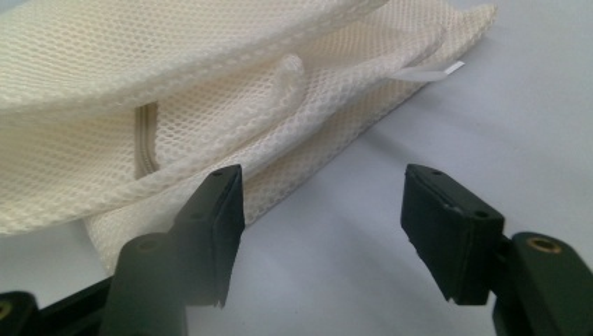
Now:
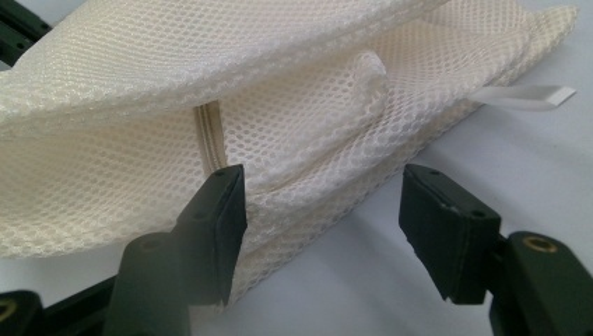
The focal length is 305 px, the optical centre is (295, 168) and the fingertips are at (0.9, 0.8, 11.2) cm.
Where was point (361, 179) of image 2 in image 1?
[301, 158]
